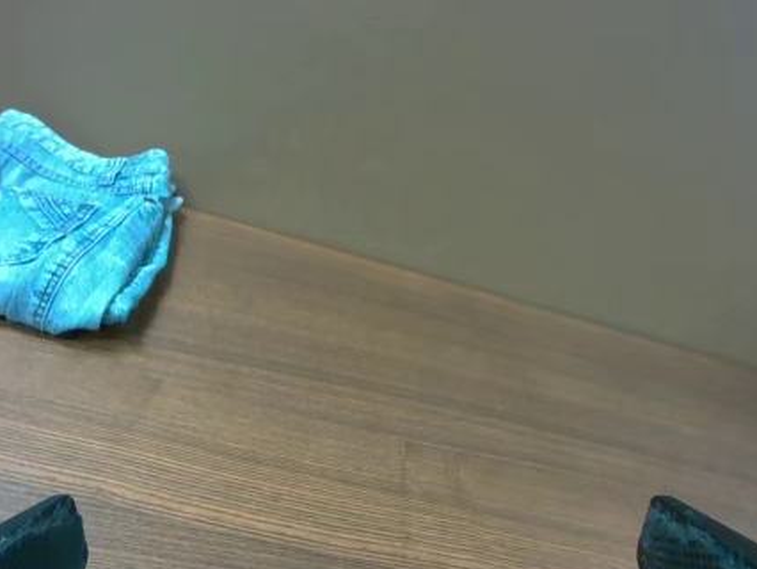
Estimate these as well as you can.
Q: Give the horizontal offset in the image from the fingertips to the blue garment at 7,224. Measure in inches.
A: 10.4 inches left
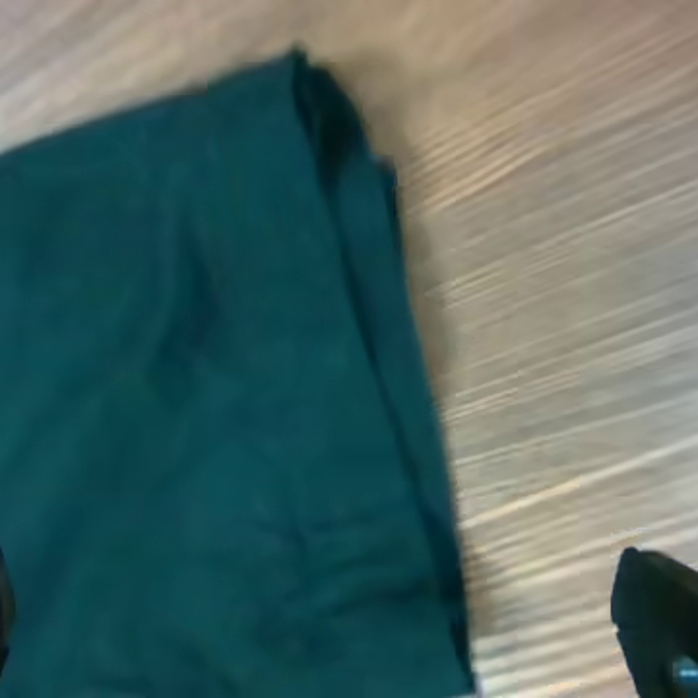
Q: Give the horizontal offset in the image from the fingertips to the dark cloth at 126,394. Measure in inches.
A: 3.6 inches left
